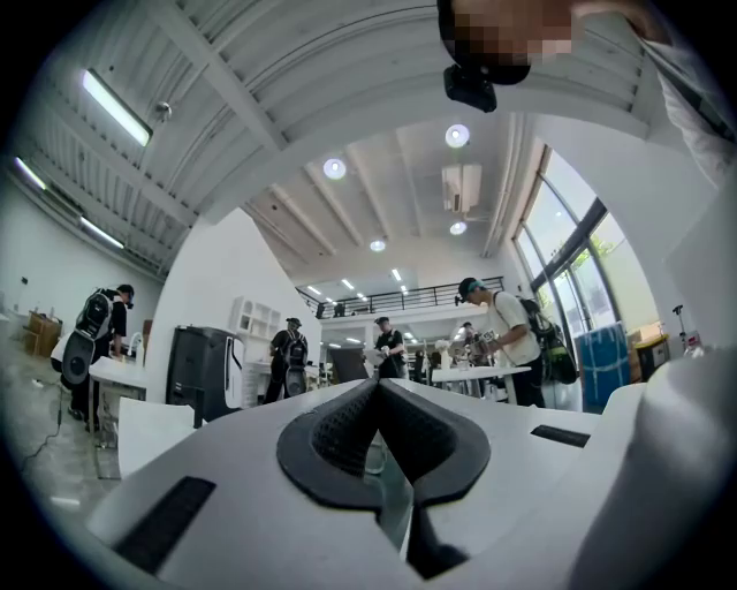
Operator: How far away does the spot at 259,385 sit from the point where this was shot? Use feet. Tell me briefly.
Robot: Approximately 7.8 ft.
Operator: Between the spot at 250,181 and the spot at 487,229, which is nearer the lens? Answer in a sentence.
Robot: The spot at 250,181 is the nearer one.
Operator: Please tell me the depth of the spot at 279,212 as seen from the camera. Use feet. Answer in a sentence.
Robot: The depth is 18.0 ft.
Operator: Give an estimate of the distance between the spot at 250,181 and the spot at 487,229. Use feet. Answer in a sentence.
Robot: They're about 22.9 ft apart.
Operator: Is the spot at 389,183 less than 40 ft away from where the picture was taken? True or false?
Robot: True
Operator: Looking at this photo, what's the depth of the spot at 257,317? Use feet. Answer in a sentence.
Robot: The depth is 9.7 ft.
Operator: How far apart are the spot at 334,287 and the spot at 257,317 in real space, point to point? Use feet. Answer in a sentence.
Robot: They're about 16.1 ft apart.
